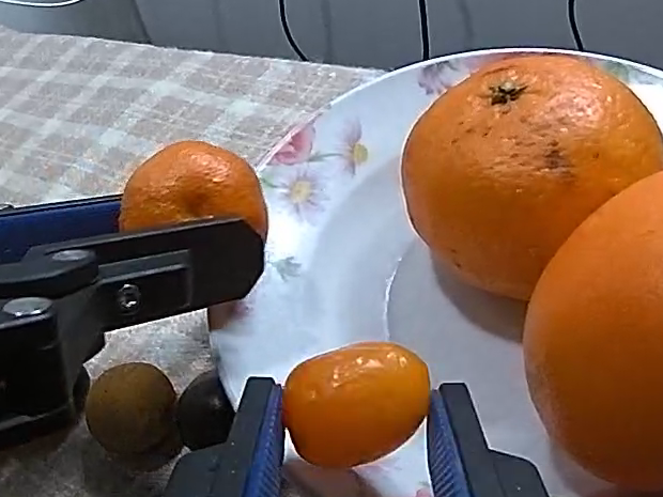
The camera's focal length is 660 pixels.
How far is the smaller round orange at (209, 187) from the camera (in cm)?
15.8
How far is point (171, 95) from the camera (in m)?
0.301
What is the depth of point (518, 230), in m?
0.149
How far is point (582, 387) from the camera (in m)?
0.114
